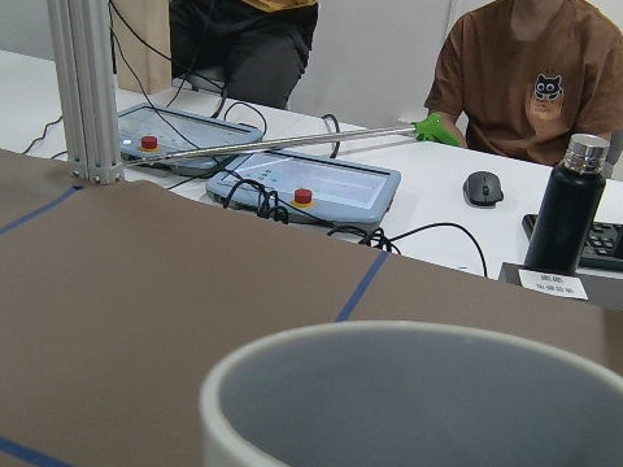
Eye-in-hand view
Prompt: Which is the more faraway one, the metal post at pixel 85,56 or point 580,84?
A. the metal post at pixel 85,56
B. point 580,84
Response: B. point 580,84

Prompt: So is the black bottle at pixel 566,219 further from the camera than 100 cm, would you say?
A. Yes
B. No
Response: B. No

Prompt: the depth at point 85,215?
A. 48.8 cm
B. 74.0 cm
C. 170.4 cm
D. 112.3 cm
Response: B. 74.0 cm

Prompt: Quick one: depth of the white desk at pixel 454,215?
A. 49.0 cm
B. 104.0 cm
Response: B. 104.0 cm

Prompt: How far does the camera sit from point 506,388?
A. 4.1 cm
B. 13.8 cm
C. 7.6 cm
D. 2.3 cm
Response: B. 13.8 cm

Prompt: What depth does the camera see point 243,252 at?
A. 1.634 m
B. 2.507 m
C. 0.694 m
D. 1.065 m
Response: C. 0.694 m

